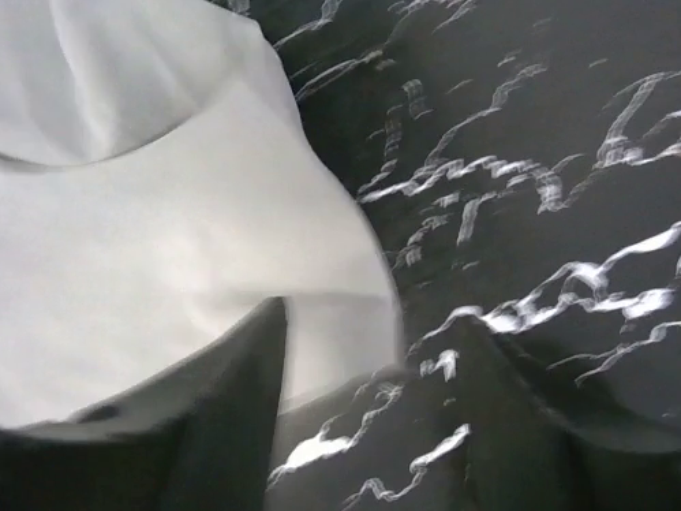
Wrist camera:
### what depth is point <33, 309> at
Use centimeters.
Roughly 20.3cm

### what depth is point <318, 484> at
Use centimeters.
Roughly 23.9cm

### what depth is point <562, 66> at
Use centimeters.
Roughly 20.0cm

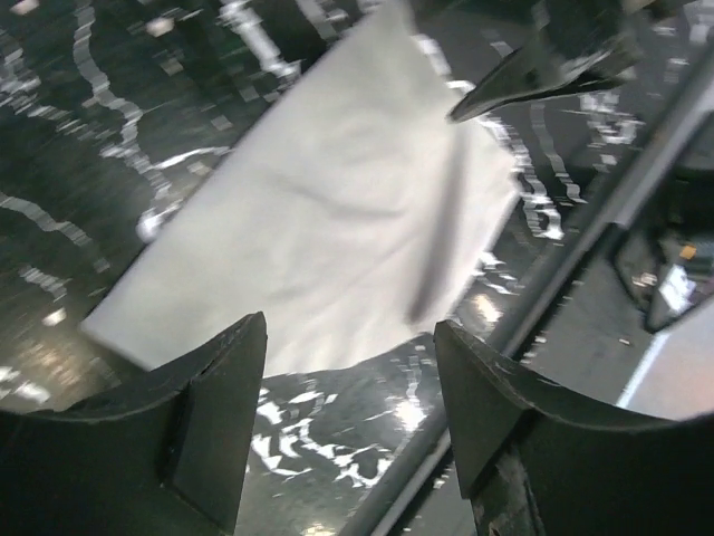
### what depth is point <119, 316> at
Use centimeters.
Roughly 19.5cm

### what depth is point <239, 44> at
Use centimeters.
Roughly 20.9cm

### what depth is point <214, 481> at
Use centimeters.
Roughly 9.6cm

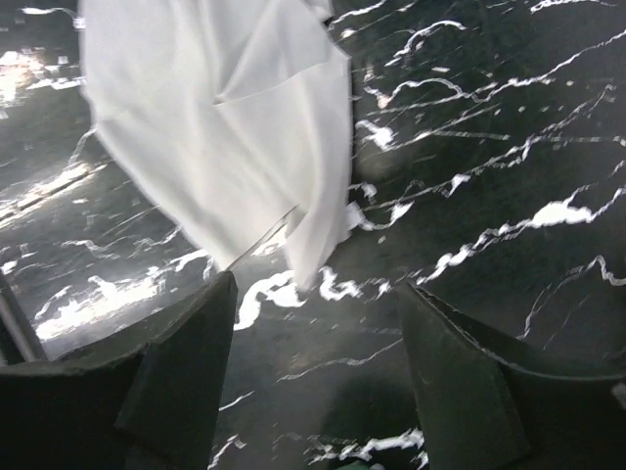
### what depth is point <520, 332> at
Use centimeters.
Roughly 21.1cm

### what depth is point <583, 226> at
Use centimeters.
Roughly 19.4cm

### what depth is point <600, 189> at
Use centimeters.
Roughly 18.9cm

